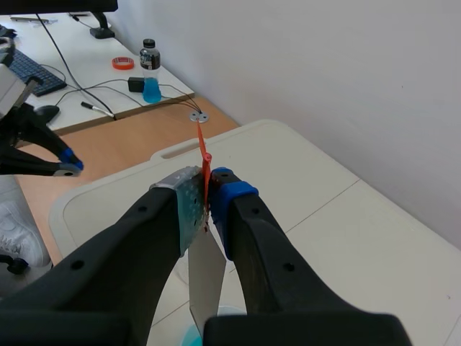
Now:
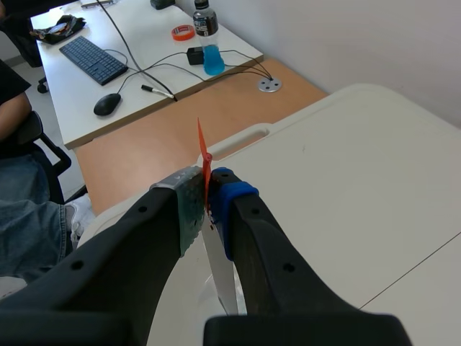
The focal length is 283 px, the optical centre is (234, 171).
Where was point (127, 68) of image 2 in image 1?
[65, 85]
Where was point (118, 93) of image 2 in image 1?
[56, 105]
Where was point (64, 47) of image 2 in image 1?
out of view
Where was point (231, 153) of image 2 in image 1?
[178, 155]
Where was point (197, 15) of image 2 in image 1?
[144, 52]
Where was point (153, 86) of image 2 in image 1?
[93, 104]
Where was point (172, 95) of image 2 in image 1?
[112, 114]
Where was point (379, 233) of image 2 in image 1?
[277, 208]
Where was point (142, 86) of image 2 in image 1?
[82, 103]
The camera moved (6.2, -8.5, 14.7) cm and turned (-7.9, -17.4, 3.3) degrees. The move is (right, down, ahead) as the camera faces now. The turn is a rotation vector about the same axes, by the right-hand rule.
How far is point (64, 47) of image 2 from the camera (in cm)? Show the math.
Match in image 1: out of view, so can't triangulate
Estimated depth: about 119.0 cm
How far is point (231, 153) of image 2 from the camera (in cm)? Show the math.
Match in image 1: (178, 155)
Lens distortion: small
With the camera's turn undone = (178, 155) rotated by (7.9, 17.4, -3.3) degrees = (263, 116)
Disparity in y = 116 - 153 = -37 px
Pixels from centre = 116 - 171 = -55 px
Depth = (focal length * move down - pixels from centre * move ahead) / disparity = (283 * (-8.5) - (-55) * 14.7) / (-37) = (-2405.5 - (-808.5)) / (-37) = -1597 / (-37) = 43.2 cm
